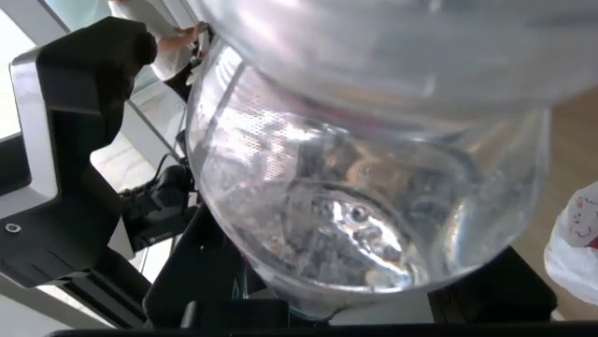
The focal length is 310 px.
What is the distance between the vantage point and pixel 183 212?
655 millimetres

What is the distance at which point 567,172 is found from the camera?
0.601 m

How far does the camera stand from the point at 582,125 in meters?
0.661

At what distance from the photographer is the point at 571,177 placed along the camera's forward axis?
592 millimetres

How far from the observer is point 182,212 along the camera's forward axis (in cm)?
65.6

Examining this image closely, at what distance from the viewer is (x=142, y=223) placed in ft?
2.145

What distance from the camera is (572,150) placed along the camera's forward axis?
0.631 m
